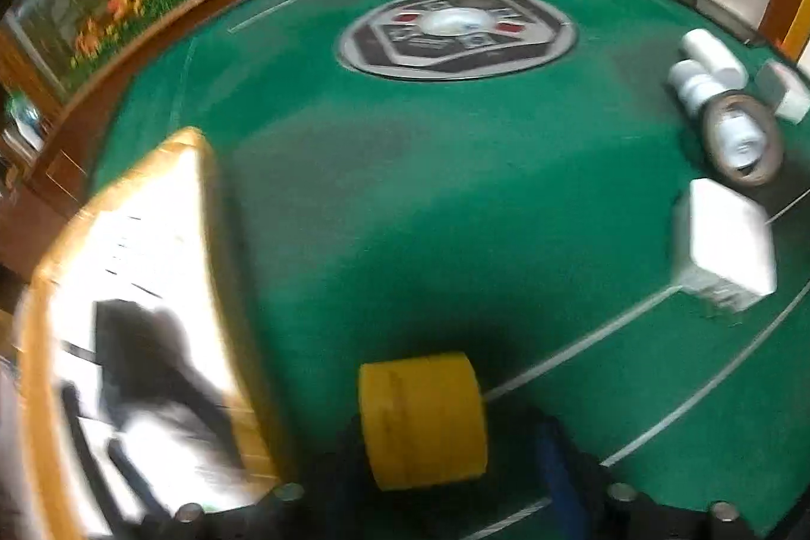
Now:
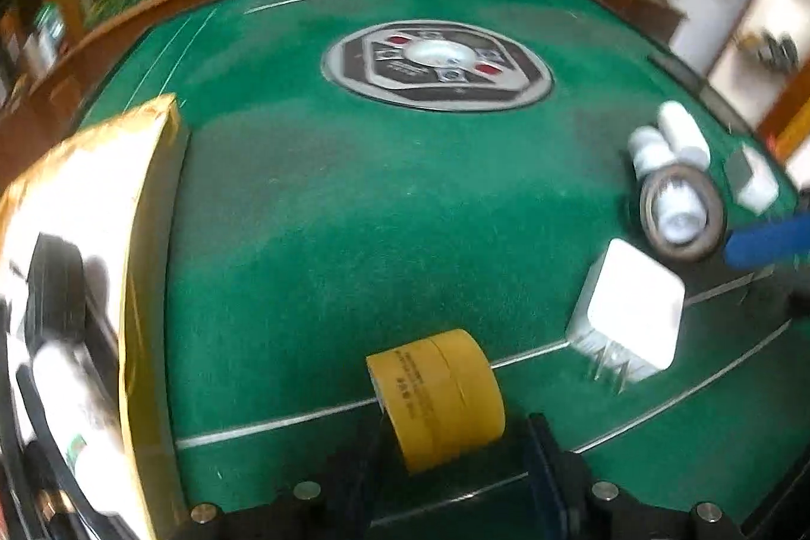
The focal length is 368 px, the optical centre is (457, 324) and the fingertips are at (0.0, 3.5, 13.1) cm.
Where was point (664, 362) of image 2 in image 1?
[768, 288]
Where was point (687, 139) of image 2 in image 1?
[721, 63]
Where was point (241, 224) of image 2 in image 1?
[319, 236]
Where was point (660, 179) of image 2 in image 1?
[716, 110]
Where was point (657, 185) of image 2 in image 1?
[715, 117]
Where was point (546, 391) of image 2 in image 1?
[670, 335]
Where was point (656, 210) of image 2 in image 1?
[719, 141]
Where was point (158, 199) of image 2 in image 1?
[217, 232]
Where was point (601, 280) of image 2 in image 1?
[696, 221]
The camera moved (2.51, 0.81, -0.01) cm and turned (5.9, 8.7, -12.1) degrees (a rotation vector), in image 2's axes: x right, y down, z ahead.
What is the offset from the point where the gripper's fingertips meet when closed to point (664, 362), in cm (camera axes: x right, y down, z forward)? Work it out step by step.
In image 1: (768, 288)
Lens distortion: too large to triangulate
Depth ≈ 13.1 cm
Right of the camera ≈ 8.3 cm
Down from the camera ≈ 1.5 cm
Offset = (right, down, depth) - fingertips = (8.3, 1.5, 13.1) - (0.0, 3.5, 13.1) = (8.3, -2.0, 0.0) cm
Between the fingers? no
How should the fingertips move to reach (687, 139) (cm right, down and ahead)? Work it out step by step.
In image 1: (721, 63)
Lens distortion: too large to triangulate
Depth ≈ 20.2 cm
Right of the camera ≈ 16.5 cm
Down from the camera ≈ -13.3 cm
Offset = (right, down, depth) - fingertips = (16.5, -13.3, 20.2) - (0.0, 3.5, 13.1) = (16.5, -16.8, 7.1) cm
Between the fingers? no
